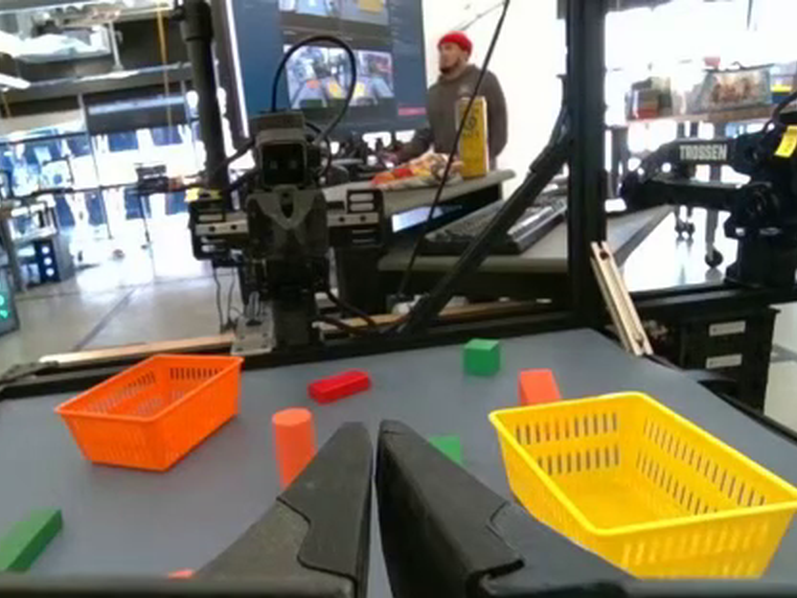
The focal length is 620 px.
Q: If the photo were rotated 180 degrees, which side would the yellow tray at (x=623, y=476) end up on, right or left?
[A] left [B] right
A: A
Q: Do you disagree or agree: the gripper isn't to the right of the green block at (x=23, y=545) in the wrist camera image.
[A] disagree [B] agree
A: A
